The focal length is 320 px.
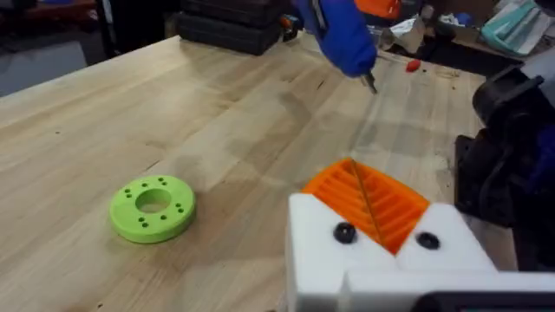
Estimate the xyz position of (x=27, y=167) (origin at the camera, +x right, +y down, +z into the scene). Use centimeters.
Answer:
(-31.3, 1.1, 39.8)

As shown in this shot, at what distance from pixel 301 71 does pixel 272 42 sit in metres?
0.165

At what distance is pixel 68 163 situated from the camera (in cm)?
41.1

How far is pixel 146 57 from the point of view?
708 millimetres

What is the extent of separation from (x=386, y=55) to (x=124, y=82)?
0.689 metres

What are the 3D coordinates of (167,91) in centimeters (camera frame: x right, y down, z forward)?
(-20.1, -12.7, 59.3)

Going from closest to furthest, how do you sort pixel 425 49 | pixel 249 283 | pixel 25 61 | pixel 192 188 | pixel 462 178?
pixel 249 283, pixel 192 188, pixel 462 178, pixel 25 61, pixel 425 49

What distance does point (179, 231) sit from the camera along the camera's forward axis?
339 mm

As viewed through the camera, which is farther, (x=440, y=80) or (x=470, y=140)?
(x=440, y=80)

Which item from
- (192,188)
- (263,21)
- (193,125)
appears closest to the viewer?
(192,188)

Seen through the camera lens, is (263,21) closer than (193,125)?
No

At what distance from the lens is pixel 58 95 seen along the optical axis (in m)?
0.542

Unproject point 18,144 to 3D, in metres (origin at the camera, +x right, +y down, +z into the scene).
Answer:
(-0.350, -0.020, 0.431)

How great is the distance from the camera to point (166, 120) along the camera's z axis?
0.517 m

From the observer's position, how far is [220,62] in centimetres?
72.9

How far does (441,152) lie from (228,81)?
16.73 inches

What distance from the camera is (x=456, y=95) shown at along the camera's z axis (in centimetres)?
71.8

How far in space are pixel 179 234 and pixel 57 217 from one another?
0.134 metres

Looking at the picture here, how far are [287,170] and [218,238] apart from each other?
0.484 feet

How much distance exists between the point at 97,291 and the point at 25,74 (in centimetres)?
141.3

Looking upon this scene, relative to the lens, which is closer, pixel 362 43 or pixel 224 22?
pixel 362 43

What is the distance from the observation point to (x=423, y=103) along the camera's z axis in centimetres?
66.6

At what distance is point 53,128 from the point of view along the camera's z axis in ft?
1.532
